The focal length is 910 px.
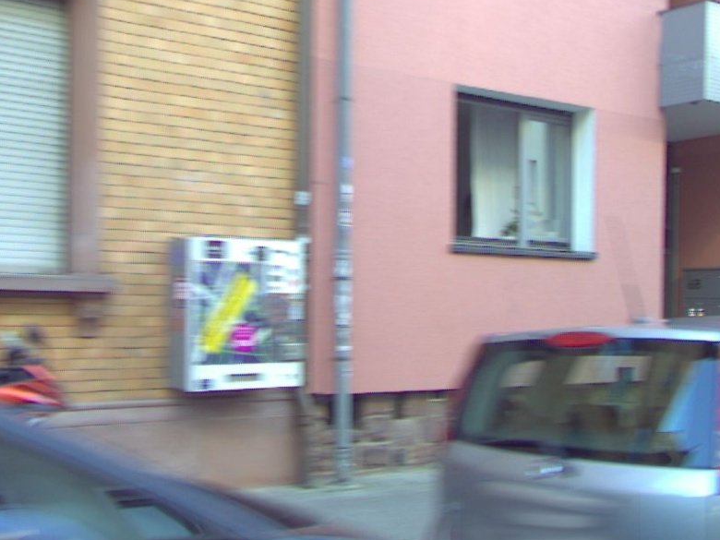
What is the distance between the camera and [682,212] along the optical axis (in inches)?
478

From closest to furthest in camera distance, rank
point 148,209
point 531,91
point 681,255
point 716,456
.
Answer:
point 716,456 → point 148,209 → point 531,91 → point 681,255

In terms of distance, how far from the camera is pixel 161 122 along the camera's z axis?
6303mm

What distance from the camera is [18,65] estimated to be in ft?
19.1

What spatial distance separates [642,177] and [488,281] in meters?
2.38

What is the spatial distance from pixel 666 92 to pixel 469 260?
3.06m

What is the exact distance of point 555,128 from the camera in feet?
31.7

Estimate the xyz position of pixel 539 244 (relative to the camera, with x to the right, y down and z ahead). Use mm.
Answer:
(1669, -235, 9199)

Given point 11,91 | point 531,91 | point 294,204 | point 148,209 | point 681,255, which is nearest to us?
point 11,91

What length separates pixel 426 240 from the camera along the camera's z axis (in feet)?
25.9

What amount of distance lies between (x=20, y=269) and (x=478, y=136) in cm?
513

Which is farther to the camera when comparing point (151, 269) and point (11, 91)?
point (151, 269)

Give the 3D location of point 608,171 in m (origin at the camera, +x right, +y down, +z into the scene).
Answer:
(2.34, -0.91, 9.43)

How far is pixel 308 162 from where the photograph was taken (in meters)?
7.13

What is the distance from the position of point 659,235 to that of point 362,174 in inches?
239

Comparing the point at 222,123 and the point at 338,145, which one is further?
the point at 338,145

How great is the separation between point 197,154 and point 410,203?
2.05 m

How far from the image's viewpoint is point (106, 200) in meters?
6.03

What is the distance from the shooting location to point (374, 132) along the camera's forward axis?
753 cm

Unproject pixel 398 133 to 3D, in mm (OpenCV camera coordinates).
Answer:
(279, -1076, 7663)

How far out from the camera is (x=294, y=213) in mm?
7022

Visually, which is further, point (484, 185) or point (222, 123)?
point (484, 185)

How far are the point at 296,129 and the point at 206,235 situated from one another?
55.4 inches
